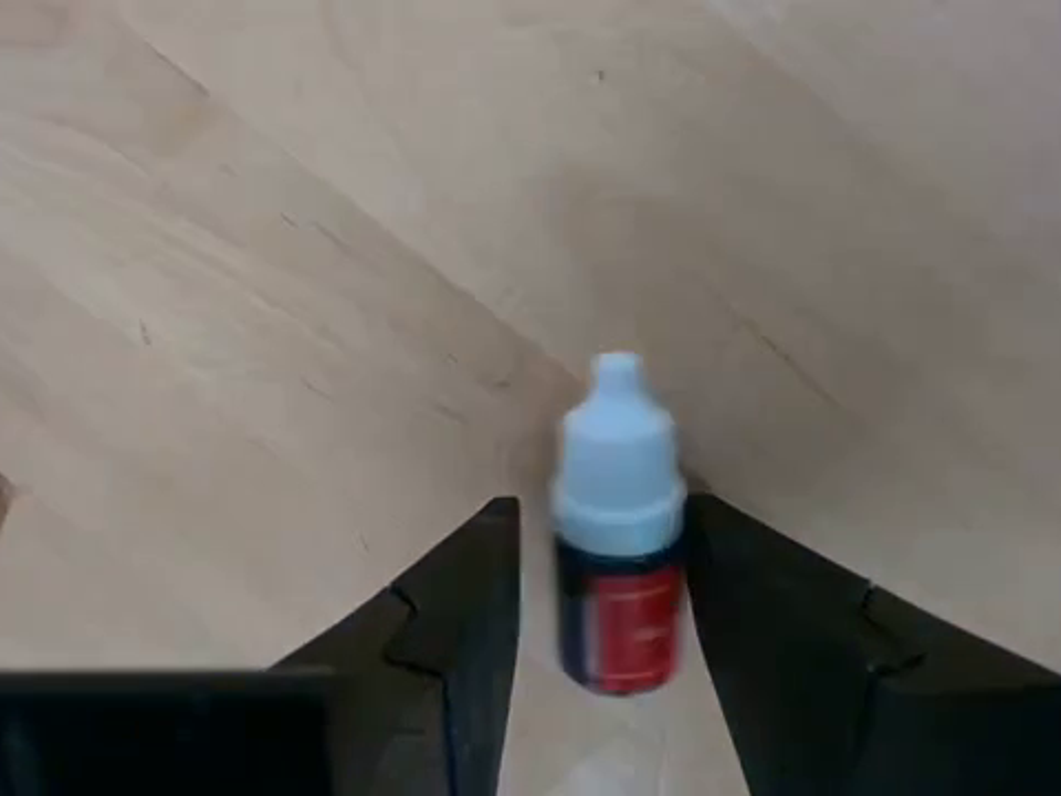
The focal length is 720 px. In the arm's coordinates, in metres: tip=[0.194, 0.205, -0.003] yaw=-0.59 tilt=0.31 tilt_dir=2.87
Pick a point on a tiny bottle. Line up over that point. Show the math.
Tiny bottle: pixel (611, 560)
Where the gripper would land: (600, 521)
Offset right in the image: about 0.004 m
Offset up in the image: about 0.005 m (measured in the arm's xy plane; from this camera angle, the point appears below the landing spot)
Image right, in the arm's axes = (cos(yaw), sin(yaw)) = (cos(-0.59), sin(-0.59)) = (0.831, -0.556)
Image up, in the arm's axes = (-sin(yaw), cos(yaw)) = (0.556, 0.831)
Move = offset right * image right + offset up * image up = 0.004 * (0.831, -0.556) + 0.005 * (0.556, 0.831) = (0.006, 0.002) m
New position = tip + move = (0.194, 0.205) + (0.006, 0.002) = (0.200, 0.207) m
Length of the move = sqrt(0.006^2 + 0.002^2) = 0.006 m
Lined up to begin with (within 0.02 m)? 0.006 < 0.02, so yes
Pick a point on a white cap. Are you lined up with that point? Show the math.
White cap: pixel (611, 452)
Where the gripper would land: (600, 521)
Offset right in the image: about 0.002 m
Offset up in the image: about 0.018 m
Image right, in the arm's axes = (cos(yaw), sin(yaw)) = (cos(-0.59), sin(-0.59)) = (0.831, -0.556)
Image up, in the arm's axes = (-sin(yaw), cos(yaw)) = (0.556, 0.831)
Move = offset right * image right + offset up * image up = 0.002 * (0.831, -0.556) + 0.018 * (0.556, 0.831) = (0.012, 0.014) m
New position = tip + move = (0.194, 0.205) + (0.012, 0.014) = (0.206, 0.219) m
Length of the move = sqrt(0.012^2 + 0.014^2) = 0.018 m
Lined up (within 0.02 m)? 0.018 < 0.02, so yes
